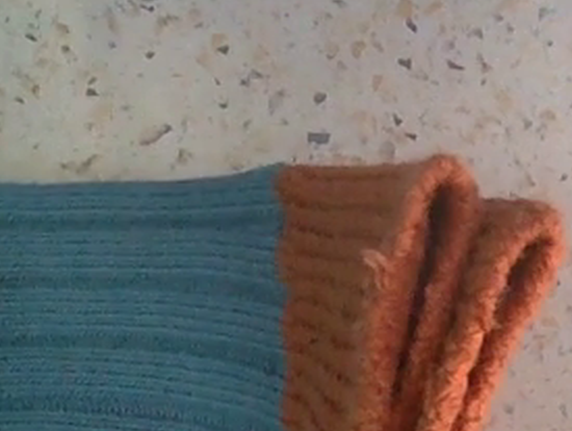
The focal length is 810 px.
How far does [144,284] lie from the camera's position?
142 millimetres

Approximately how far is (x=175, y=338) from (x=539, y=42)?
0.275 feet

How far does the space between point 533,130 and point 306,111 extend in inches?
1.62

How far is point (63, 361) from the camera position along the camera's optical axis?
14.1 centimetres

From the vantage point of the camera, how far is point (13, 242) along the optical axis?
145 millimetres

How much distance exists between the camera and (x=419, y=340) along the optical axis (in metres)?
0.09

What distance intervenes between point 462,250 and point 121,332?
0.07m

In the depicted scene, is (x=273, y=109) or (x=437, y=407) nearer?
(x=437, y=407)

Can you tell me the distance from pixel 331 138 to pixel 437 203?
0.06 metres

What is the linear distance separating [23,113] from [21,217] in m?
0.02

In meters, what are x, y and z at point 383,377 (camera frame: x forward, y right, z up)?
(0.085, 0.010, -0.017)

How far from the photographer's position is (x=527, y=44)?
14.7 centimetres

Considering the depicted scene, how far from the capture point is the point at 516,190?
143mm

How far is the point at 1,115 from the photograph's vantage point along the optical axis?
0.521ft

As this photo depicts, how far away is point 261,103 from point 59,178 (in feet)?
0.13

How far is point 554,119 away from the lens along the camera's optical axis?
0.14 m

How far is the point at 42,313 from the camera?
0.468ft

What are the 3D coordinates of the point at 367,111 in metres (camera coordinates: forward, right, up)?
(0.149, 0.015, 0.019)

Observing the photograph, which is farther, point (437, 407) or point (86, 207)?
point (86, 207)

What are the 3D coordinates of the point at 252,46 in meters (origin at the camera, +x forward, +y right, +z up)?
(0.154, -0.006, 0.031)
